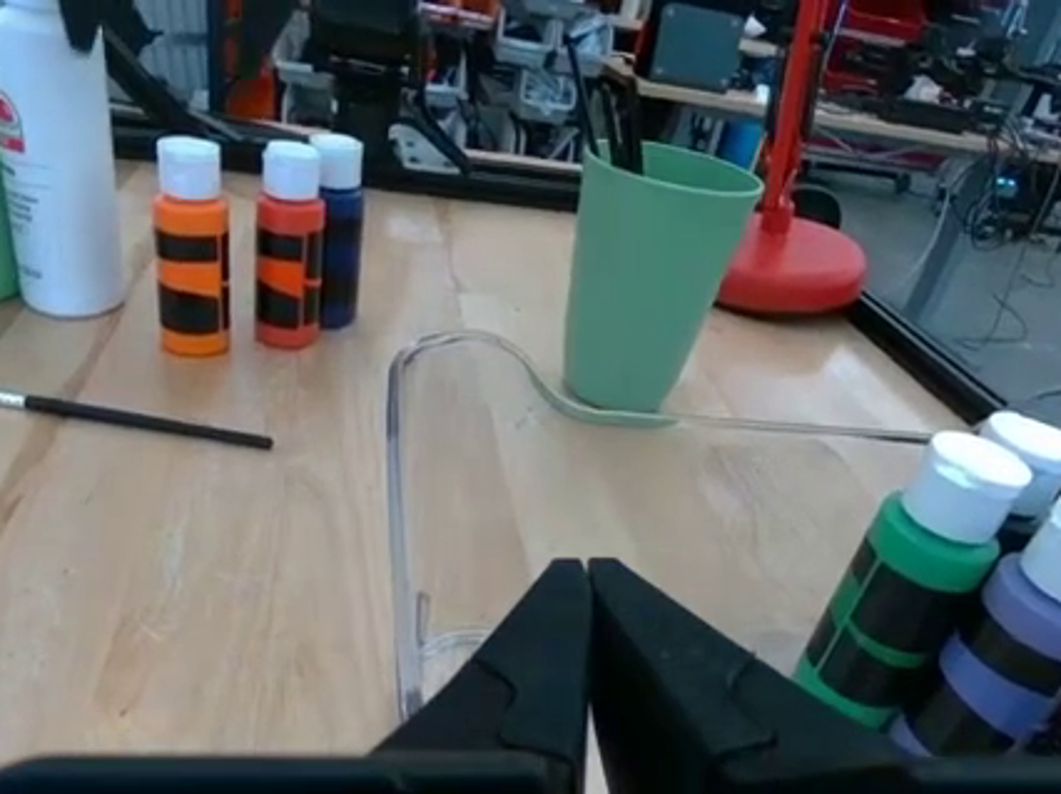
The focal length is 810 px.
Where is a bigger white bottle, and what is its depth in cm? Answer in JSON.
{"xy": [48, 78], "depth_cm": 34.3}
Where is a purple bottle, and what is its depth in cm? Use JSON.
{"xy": [1052, 625], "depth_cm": 20.6}
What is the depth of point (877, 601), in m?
0.241
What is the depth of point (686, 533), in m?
0.346
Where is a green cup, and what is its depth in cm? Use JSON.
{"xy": [663, 220], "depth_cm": 35.9}
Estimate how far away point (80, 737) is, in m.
0.222
